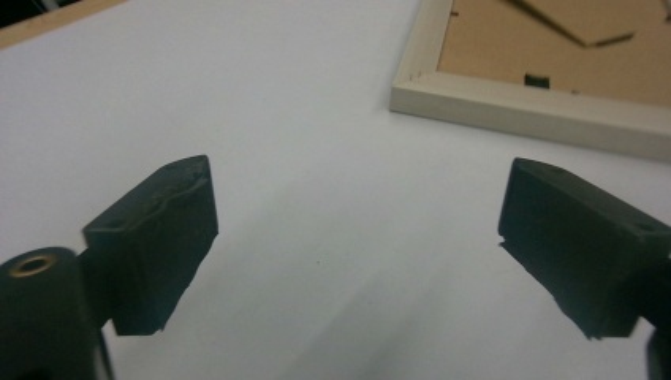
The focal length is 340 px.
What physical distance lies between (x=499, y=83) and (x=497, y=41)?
6.8cm

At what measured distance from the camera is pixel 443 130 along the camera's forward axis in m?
0.208

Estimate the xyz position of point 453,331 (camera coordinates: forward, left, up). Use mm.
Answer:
(137, -48, -57)

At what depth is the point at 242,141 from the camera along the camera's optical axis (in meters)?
0.213

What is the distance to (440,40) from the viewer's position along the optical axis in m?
0.257

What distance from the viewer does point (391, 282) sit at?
5.94 inches

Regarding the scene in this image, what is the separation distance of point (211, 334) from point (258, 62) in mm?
205

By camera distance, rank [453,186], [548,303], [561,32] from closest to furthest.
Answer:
1. [548,303]
2. [453,186]
3. [561,32]

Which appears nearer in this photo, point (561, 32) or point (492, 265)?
point (492, 265)

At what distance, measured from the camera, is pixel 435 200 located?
177 millimetres

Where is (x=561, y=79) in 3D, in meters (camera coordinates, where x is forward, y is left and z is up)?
(0.228, -0.153, 0.074)

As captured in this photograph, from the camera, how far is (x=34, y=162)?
214 millimetres

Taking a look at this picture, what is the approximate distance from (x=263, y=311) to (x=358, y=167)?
92mm

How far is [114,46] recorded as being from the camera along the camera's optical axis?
303 millimetres

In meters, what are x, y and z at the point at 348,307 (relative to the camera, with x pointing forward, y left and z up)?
(0.145, -0.006, -0.050)

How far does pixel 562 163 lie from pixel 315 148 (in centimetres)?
13.8

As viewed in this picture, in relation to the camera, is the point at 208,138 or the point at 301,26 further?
the point at 301,26

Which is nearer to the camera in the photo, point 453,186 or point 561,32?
point 453,186

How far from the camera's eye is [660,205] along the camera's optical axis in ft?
0.545

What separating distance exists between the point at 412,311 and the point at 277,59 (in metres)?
0.214

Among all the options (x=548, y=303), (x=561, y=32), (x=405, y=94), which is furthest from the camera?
(x=561, y=32)

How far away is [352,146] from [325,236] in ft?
0.206

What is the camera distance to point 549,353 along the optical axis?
129 mm
